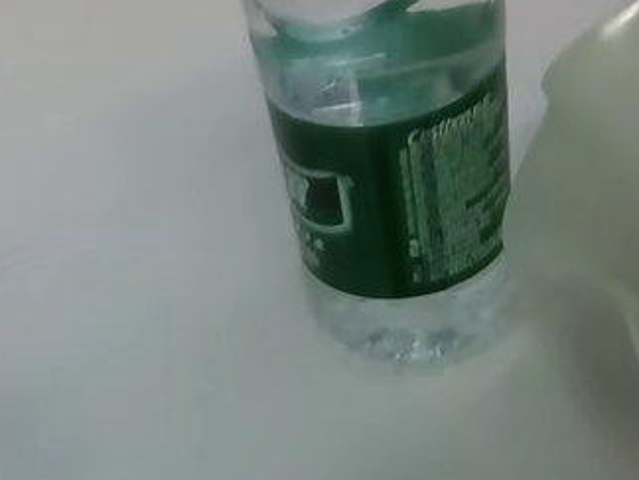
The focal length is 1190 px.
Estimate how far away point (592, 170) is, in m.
0.318
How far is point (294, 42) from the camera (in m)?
0.265
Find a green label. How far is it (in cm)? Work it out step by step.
Location: (401, 204)
Edge pixels: (293, 211), (510, 170)
Size in pixels = sqrt((510 - 293)^2 + (211 - 170)^2) = 221 px
Actual size ≈ 5.5 cm
Depth = focal length * actual size / size in pixels = 1190 * 5.5 / 221 = 29.6 cm
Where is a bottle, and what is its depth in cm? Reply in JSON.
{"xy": [377, 34], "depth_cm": 25.9}
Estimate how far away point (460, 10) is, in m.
0.261
